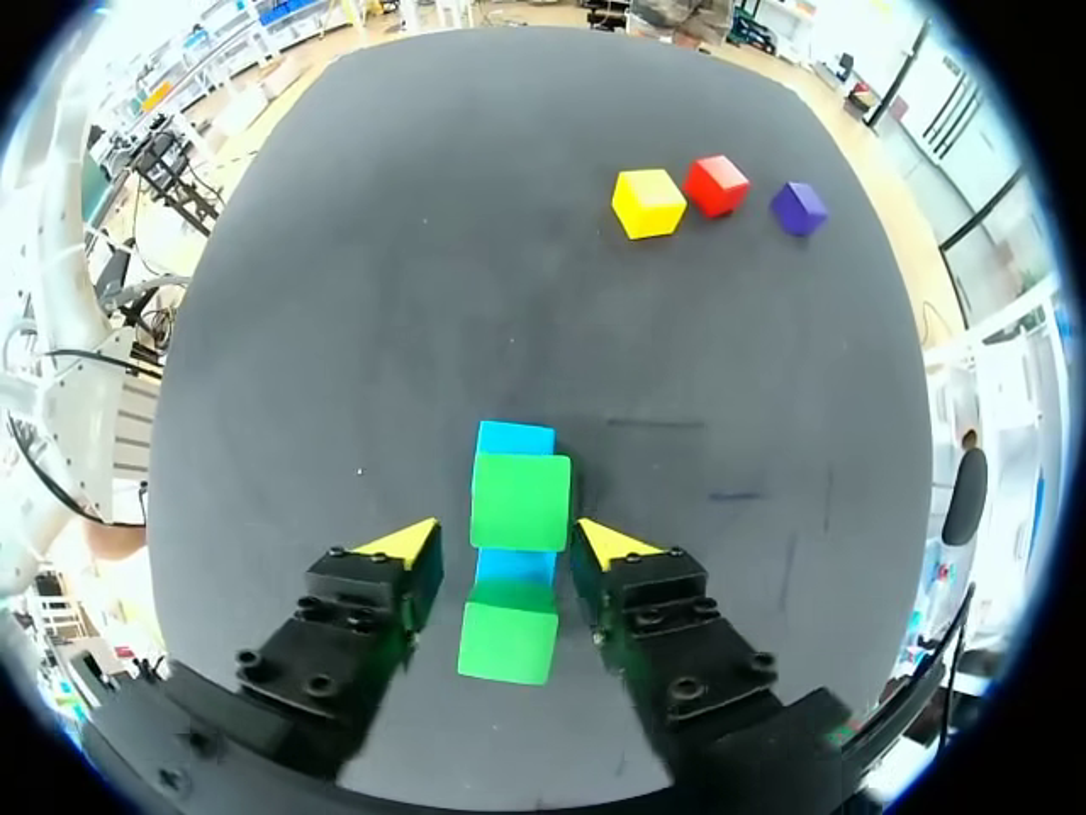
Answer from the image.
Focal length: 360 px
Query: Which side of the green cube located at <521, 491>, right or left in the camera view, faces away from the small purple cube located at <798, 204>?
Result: Left
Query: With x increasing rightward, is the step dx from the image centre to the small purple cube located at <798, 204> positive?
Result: Yes
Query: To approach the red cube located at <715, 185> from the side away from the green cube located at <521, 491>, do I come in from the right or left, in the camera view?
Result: Right
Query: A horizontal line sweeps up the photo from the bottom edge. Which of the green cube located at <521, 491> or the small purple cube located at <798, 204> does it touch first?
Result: The green cube
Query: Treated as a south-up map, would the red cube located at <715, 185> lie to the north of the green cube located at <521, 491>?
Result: No
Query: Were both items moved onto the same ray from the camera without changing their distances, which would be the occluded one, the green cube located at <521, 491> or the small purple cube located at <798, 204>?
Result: The small purple cube
